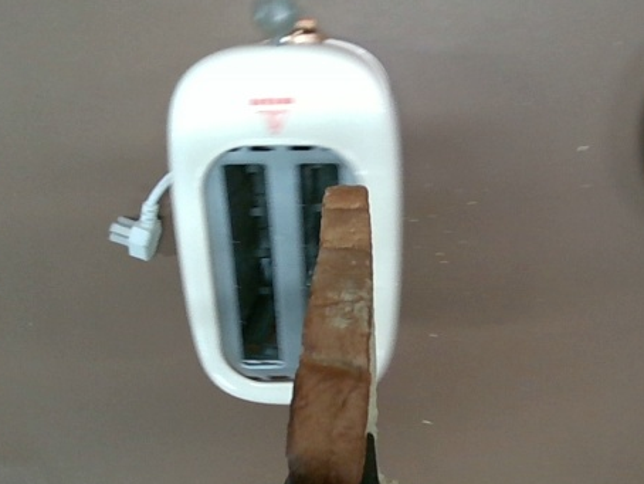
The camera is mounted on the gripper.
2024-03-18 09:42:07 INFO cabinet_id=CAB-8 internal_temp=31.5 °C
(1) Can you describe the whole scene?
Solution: A white two-slot toaster is seen from above on a brownish surface, with its power plug lying to the left. A brown-crusted piece of bread is held close to the camera, partly covering the toaster. A few small crumbs are scattered on the right.
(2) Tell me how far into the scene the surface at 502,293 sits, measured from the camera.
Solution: The surface at 502,293 has a depth from the camera of 19.4 inches.
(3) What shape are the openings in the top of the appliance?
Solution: Long, narrow rectangles
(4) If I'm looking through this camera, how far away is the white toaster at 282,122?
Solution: The white toaster at 282,122 has a depth from the camera of 11.5 inches.
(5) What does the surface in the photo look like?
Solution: A plain brownish-grey surface
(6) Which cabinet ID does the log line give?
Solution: The cabinet ID is CAB-8.
